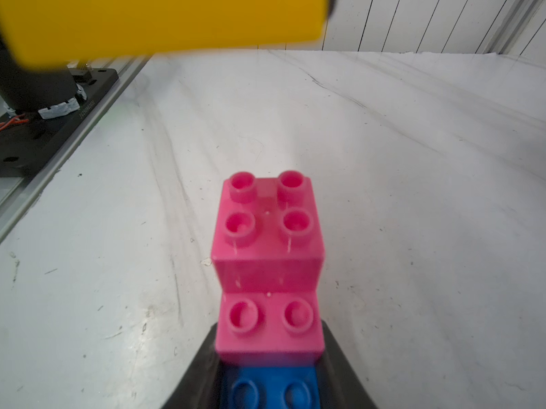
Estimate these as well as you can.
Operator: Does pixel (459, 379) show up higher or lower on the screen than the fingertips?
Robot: lower
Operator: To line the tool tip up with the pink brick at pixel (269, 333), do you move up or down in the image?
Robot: up
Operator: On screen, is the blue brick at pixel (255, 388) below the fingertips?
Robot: yes
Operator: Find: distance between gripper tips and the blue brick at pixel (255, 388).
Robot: 2.4cm
